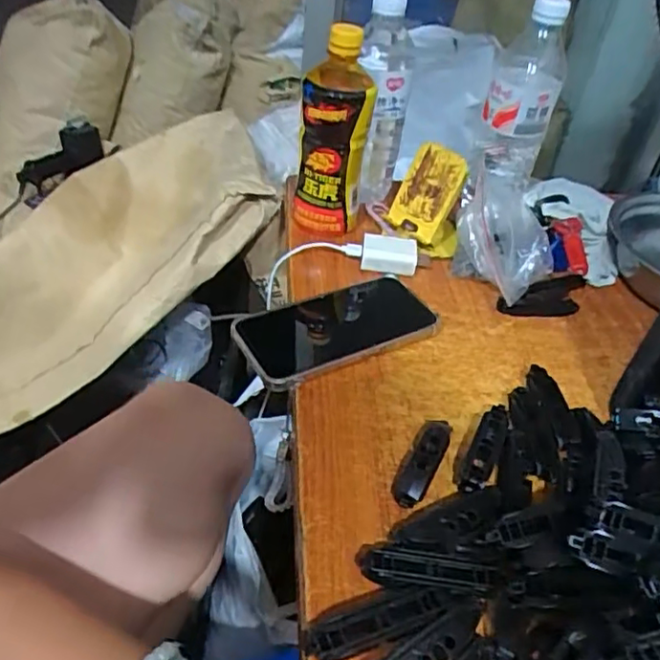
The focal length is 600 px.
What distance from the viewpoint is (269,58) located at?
128.5 centimetres

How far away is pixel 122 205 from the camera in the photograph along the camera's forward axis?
0.82 m

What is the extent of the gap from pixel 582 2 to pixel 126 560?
61.99 inches

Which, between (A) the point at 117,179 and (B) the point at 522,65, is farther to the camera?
(A) the point at 117,179

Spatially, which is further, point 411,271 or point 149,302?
point 149,302

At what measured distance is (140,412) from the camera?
0.41 m

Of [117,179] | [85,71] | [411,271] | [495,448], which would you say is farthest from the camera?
[85,71]

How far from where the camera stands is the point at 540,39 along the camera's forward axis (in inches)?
22.12

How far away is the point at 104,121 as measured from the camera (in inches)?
51.92

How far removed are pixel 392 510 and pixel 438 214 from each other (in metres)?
0.32

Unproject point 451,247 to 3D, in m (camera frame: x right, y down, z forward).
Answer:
(0.127, -0.087, 0.627)

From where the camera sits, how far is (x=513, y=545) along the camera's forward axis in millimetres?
344

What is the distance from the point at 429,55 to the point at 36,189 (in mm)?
851

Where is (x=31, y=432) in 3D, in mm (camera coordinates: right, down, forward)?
(-368, 127, 734)

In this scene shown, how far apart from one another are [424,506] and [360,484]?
44mm

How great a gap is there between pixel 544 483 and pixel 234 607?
1.517 ft

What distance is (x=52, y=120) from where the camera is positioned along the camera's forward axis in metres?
1.28

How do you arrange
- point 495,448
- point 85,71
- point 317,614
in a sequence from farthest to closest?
point 85,71 > point 495,448 > point 317,614

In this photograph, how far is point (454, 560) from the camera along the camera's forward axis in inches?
13.66

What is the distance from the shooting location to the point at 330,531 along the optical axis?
0.37m

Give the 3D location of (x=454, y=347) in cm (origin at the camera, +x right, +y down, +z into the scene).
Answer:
(10.8, 1.5, 51.6)

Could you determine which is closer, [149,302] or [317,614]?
[317,614]

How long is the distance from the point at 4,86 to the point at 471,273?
1229 millimetres
